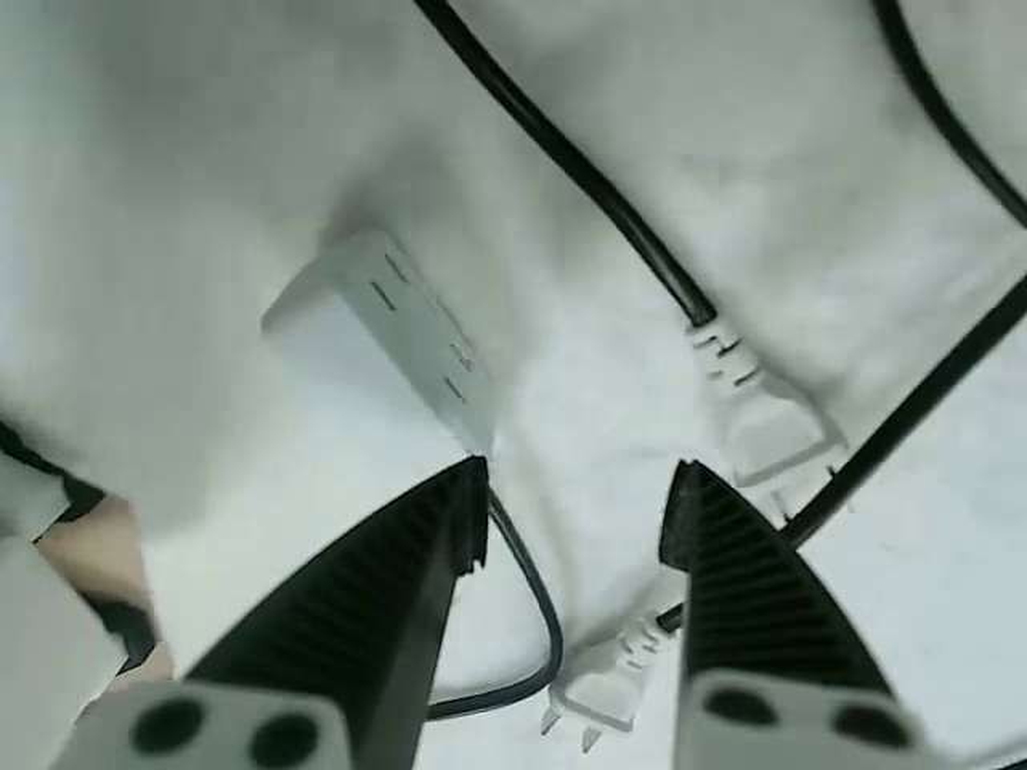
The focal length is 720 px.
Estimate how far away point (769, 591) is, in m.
0.10
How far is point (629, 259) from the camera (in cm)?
14.0
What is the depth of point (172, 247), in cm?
14.8
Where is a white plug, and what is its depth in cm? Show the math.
Position in the image: (597, 690)
Opposite edges: (571, 663), (642, 695)
Size in the image = sqrt((642 - 571)^2 + (695 - 663)^2) = 78 px
True size: about 2.2 cm
Distance = focal length * true size / size in the image = 720 * 2.2 / 78 = 20.3 cm
